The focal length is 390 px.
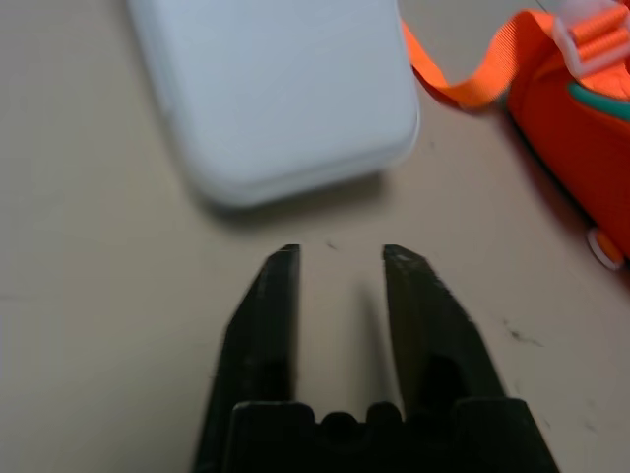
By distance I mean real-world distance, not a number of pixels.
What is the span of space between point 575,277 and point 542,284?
0.032m

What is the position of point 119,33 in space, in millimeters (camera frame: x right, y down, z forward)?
(-76, -81, 155)

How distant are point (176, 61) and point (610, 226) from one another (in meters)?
0.252

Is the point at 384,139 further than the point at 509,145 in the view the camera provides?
No

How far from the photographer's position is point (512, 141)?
25.4 centimetres

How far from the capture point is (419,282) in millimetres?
99

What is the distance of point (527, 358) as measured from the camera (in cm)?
16.8

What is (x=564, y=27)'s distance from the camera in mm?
207

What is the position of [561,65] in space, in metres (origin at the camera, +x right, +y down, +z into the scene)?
(0.137, -0.092, 0.209)

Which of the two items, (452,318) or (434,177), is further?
(434,177)

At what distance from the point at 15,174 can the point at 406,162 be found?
0.517ft

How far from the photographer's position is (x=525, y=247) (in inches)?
7.99

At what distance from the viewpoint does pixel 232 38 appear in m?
0.126

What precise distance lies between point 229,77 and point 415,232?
0.333 ft

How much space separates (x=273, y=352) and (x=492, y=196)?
0.179m

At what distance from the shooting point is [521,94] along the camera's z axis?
0.802 feet

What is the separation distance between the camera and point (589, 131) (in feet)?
0.682

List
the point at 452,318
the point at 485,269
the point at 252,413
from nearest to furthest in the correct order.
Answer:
1. the point at 252,413
2. the point at 452,318
3. the point at 485,269

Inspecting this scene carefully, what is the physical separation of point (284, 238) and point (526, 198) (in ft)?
0.527

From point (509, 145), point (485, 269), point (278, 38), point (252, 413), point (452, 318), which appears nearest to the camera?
point (252, 413)

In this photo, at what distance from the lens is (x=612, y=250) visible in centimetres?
23.6

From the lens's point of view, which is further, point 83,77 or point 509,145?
point 509,145

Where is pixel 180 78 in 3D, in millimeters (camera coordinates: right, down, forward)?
(-40, -49, 120)
